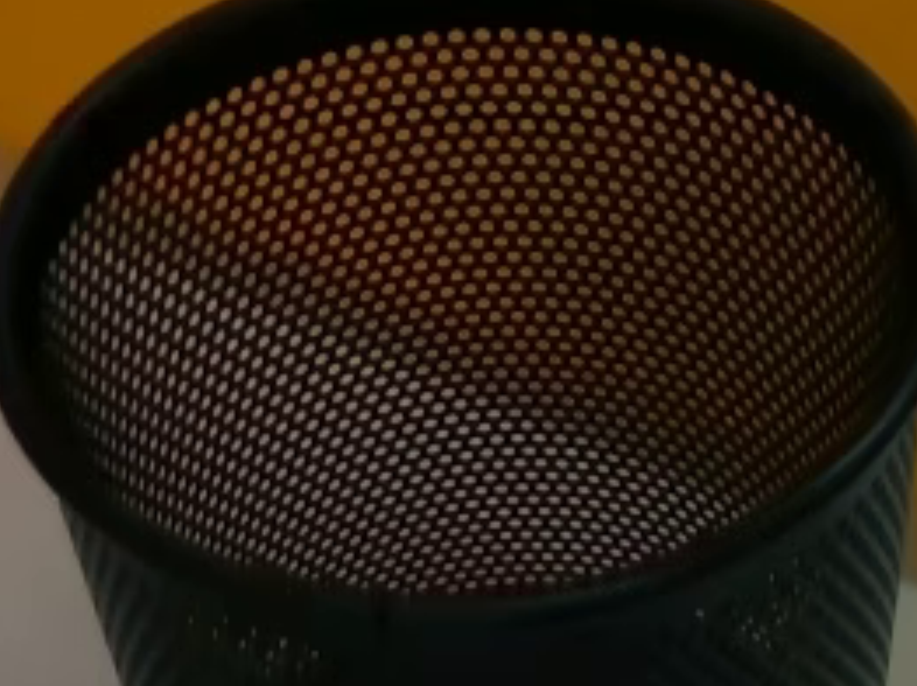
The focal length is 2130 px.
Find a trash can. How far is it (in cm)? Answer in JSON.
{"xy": [463, 316], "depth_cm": 23.8}
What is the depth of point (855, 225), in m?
0.201
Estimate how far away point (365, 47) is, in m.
0.210
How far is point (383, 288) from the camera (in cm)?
23.2
